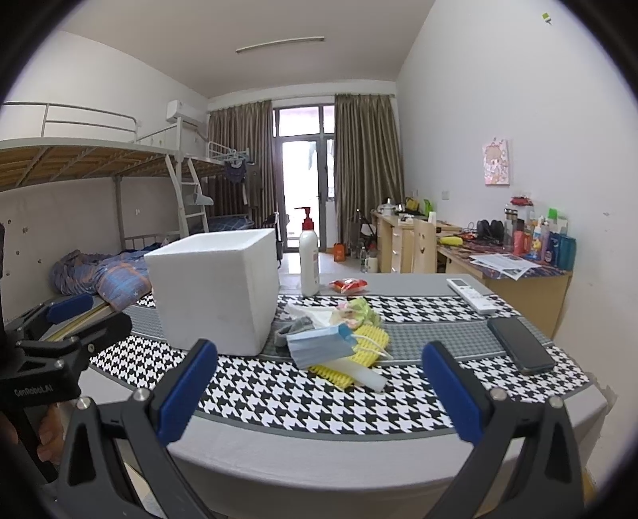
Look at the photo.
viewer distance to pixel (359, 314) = 38.5 cm
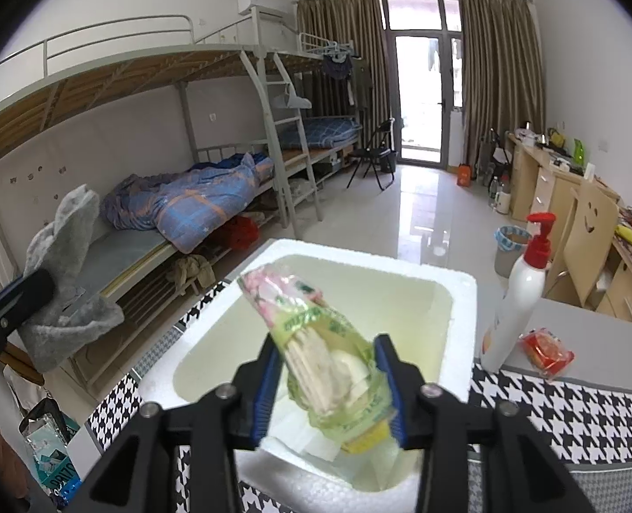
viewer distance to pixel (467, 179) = 274.4 cm
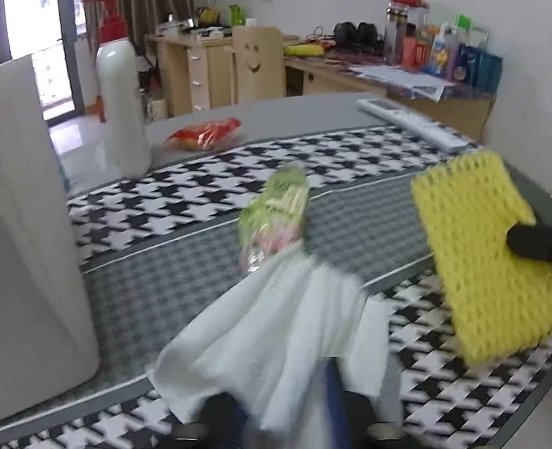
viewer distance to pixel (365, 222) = 26.9 cm
